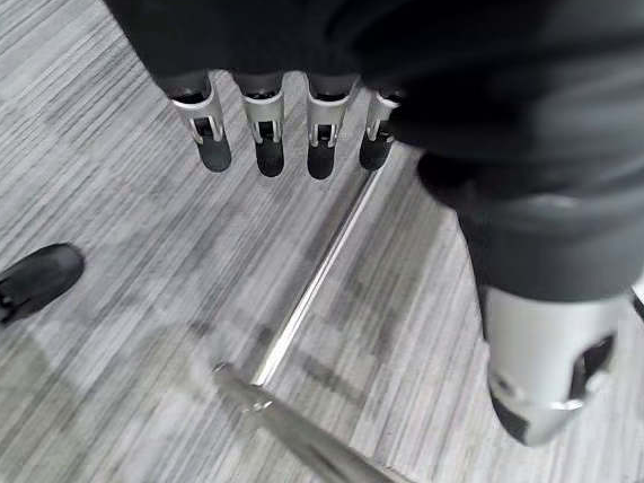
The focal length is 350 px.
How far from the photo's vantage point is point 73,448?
480mm

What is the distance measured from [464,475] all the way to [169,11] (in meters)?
1.065

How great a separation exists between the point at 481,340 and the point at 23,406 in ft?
3.167

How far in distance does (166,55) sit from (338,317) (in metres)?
0.686

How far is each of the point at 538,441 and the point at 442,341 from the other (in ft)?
2.838

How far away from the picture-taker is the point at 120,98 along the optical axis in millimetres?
574

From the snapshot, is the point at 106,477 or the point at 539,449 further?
the point at 539,449

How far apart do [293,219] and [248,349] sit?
0.264m

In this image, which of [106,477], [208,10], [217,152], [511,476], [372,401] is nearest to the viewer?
[208,10]

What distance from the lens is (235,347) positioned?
2.008ft

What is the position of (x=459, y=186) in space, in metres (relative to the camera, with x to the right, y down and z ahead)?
(0.018, -0.007, 0.046)

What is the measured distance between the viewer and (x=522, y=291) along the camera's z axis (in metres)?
0.047

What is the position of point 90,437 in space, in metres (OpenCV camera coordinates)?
(-0.331, 0.280, 0.491)

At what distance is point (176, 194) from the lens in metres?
0.597

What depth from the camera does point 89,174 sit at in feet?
1.759

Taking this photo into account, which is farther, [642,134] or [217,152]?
[217,152]

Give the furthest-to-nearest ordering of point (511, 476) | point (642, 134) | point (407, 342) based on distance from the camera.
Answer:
point (511, 476), point (407, 342), point (642, 134)

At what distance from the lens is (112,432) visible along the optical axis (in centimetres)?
50.4

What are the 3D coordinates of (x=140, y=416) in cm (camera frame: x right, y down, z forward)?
(-27.6, 26.7, 52.5)

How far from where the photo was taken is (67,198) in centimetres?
51.7

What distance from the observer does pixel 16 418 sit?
453mm

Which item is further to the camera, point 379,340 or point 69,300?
point 379,340

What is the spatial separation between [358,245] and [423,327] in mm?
268
